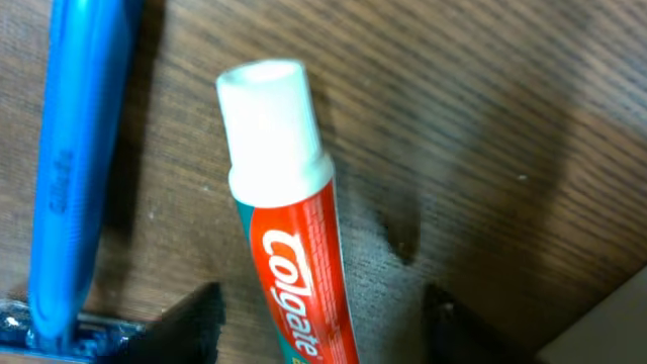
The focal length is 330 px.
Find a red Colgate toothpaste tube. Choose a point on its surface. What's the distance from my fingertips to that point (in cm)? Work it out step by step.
Where the fingertips would meet: pixel (320, 299), depth ≈ 9.5 cm
Red Colgate toothpaste tube: pixel (281, 175), depth ≈ 6.1 cm
Ahead = object depth - fingertip depth = 6.1 - 9.5 = -3.4 cm
Right of the fingertips ≈ -0.7 cm
Down from the fingertips ≈ -3.5 cm
Total distance = √(ahead² + right² + down²) = √((-3.4)² + (-0.7)² + (-3.5)²) = 4.9 cm
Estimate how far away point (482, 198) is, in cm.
9.3
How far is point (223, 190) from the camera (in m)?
0.09
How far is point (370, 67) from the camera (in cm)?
7.3
